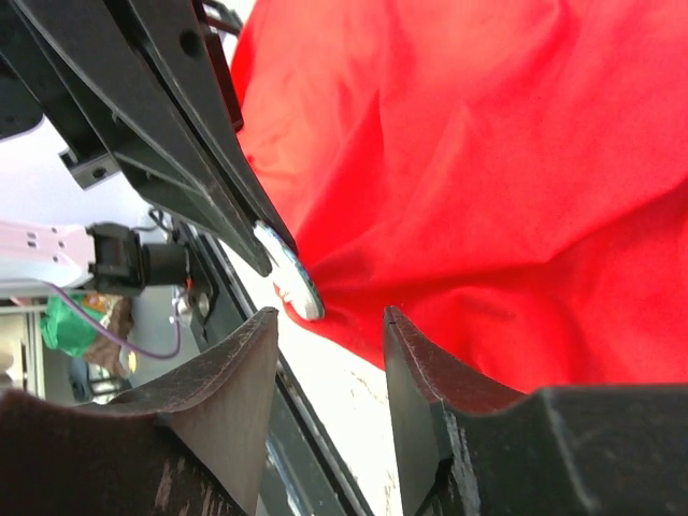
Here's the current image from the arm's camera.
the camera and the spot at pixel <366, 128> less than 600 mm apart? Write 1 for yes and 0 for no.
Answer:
1
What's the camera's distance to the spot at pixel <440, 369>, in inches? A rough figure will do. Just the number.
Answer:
4
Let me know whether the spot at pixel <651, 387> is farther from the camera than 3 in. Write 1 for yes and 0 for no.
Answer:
0
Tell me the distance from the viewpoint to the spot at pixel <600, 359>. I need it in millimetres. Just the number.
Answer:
189
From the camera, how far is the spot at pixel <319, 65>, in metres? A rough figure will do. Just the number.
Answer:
0.35
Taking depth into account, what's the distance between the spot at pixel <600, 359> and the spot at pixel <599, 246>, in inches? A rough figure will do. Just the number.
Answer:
2
